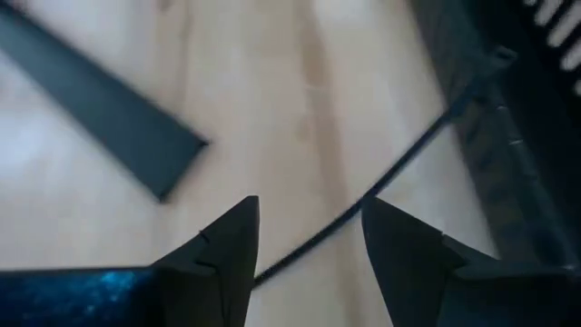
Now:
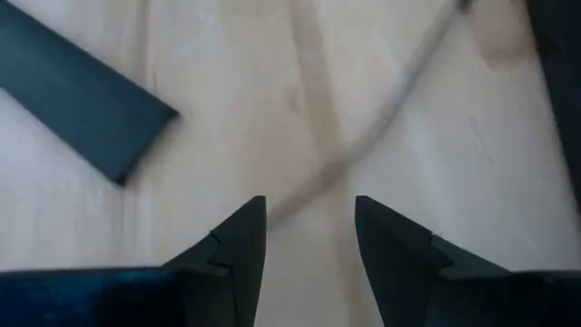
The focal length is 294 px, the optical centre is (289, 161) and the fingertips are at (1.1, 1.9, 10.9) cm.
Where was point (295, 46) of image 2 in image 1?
[306, 82]
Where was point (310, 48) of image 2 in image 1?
[318, 84]
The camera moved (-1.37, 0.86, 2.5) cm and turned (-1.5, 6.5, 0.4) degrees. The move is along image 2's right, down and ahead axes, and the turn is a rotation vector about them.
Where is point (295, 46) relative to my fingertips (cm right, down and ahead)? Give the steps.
In image 1: (306, 82)
Lens distortion: small
With the camera's turn undone = (306, 82) rotated by (1.5, -6.5, -0.4) degrees = (272, 74)
Parallax in y = 74 - 46 = 28 px
Pixels from centre = 74 - 161 = -87 px
Depth = (focal length * move down - pixels from centre * move ahead) / parallax = (294 * 0.86 - (-87) * 2.5) / 28 = (252.84 - (-217.5)) / 28 = 470.34 / 28 = 16.8 cm
Right of the camera = (x - centre x) * depth / focal length = (295 - 289) * 16.8 / 294 = 0.3 cm
Down from the camera = (y - centre y) * depth / focal length = (46 - 161) * 16.8 / 294 = -6.6 cm
From the fingertips = (right, down, depth) - fingertips = (0.3, -6.6, 16.8) - (1.1, 1.9, 10.9) = (-0.8, -8.5, 5.9) cm
Is that point where the fingertips would close? no
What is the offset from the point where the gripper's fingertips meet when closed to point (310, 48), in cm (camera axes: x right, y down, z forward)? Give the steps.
In image 1: (318, 84)
Lens distortion: small
With the camera's turn undone = (318, 84) rotated by (1.5, -6.5, -0.4) degrees = (284, 76)
Parallax in y = 76 - 48 = 28 px
Pixels from centre = 76 - 161 = -85 px
Depth = (focal length * move down - pixels from centre * move ahead) / parallax = (294 * 0.86 - (-85) * 2.5) / 28 = (252.84 - (-212.5)) / 28 = 465.34 / 28 = 16.6 cm
Right of the camera = (x - centre x) * depth / focal length = (310 - 289) * 16.6 / 294 = 1.2 cm
Down from the camera = (y - centre y) * depth / focal length = (48 - 161) * 16.6 / 294 = -6.4 cm
From the fingertips = (right, down, depth) - fingertips = (1.2, -6.4, 16.6) - (1.1, 1.9, 10.9) = (0.1, -8.3, 5.7) cm
Is that point where the fingertips would close? no
